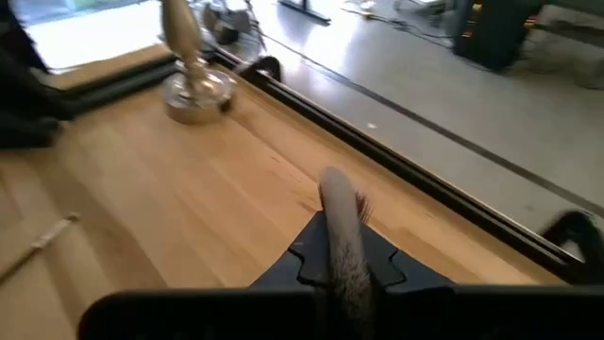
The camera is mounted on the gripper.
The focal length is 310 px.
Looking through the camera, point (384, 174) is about 18.0 in away.
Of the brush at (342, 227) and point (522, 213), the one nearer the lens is the brush at (342, 227).
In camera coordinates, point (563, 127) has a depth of 79.6 in.
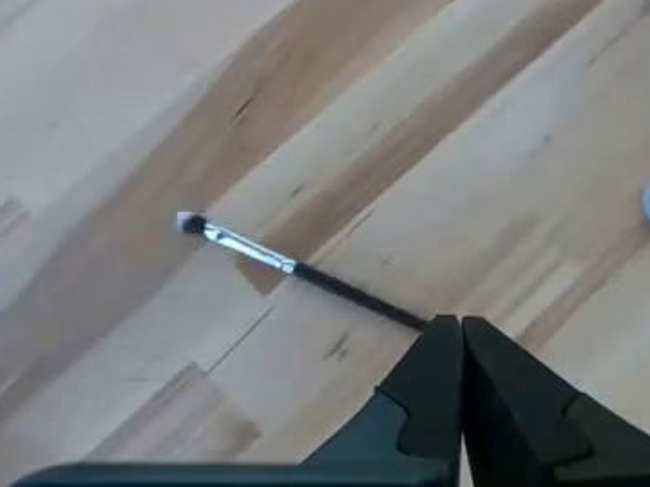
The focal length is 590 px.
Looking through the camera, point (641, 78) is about 9.9 in away.
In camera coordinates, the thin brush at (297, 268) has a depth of 10.1 in.
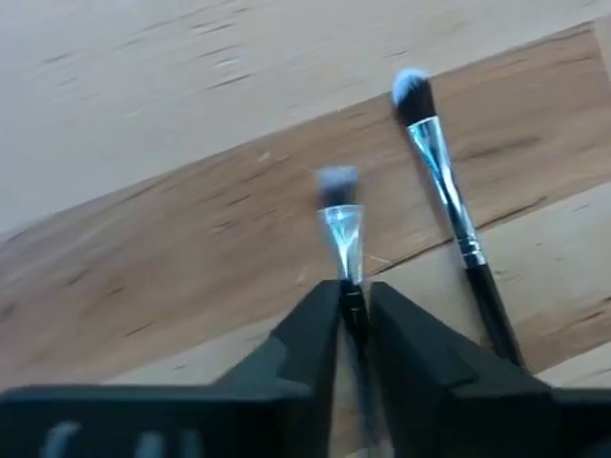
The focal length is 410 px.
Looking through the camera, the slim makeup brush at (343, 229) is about 4.0 in away.
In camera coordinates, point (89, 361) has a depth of 4.0 in.
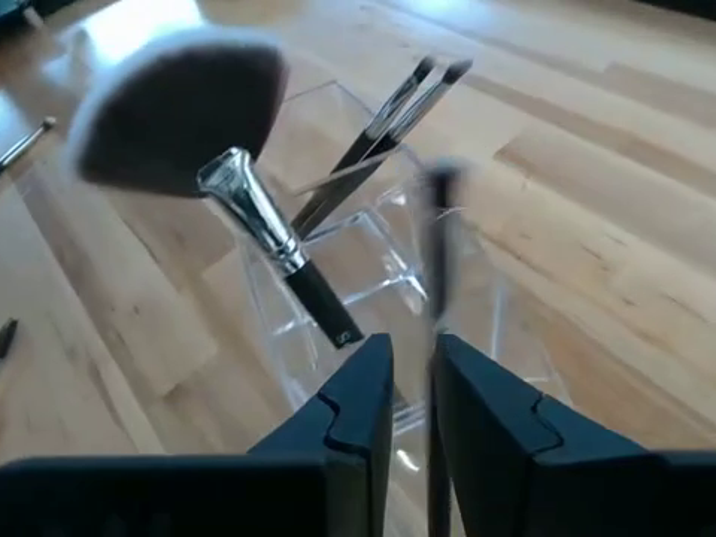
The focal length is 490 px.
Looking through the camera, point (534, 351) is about 8.0 in away.
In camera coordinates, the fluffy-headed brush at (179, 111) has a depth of 5.9 in.
